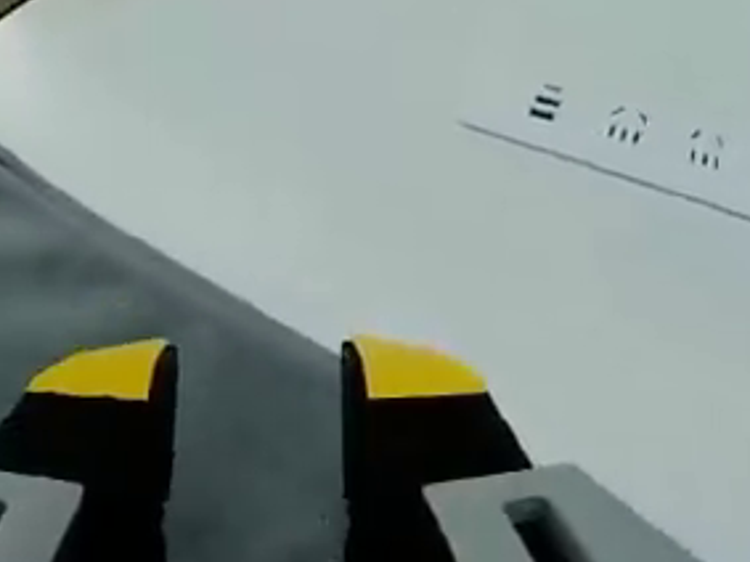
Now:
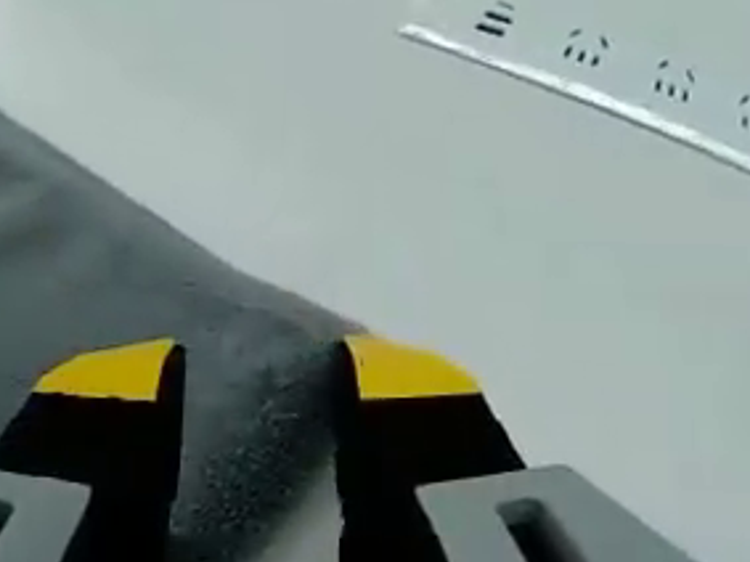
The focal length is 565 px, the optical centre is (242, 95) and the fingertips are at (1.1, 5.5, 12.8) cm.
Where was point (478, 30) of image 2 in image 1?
[530, 115]
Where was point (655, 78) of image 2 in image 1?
[689, 148]
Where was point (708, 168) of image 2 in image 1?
[728, 223]
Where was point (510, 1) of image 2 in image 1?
[555, 83]
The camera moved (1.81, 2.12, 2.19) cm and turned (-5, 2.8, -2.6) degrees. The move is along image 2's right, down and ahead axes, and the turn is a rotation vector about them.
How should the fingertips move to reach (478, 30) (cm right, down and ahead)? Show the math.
In image 1: (530, 115)
Lens distortion: too large to triangulate
Depth ~ 23.3 cm
Right of the camera ~ 10.4 cm
Down from the camera ~ -2.9 cm
From the fingertips = (right, down, depth) - fingertips = (10.4, -2.9, 23.3) - (1.1, 5.5, 12.8) = (9.3, -8.4, 10.5) cm
Between the fingers? no
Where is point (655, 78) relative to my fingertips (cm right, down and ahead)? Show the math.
In image 1: (689, 148)
Lens distortion: too large to triangulate
Depth ~ 18.7 cm
Right of the camera ~ 17.1 cm
Down from the camera ~ -0.7 cm
From the fingertips = (right, down, depth) - fingertips = (17.1, -0.7, 18.7) - (1.1, 5.5, 12.8) = (16.0, -6.2, 5.9) cm
Between the fingers? no
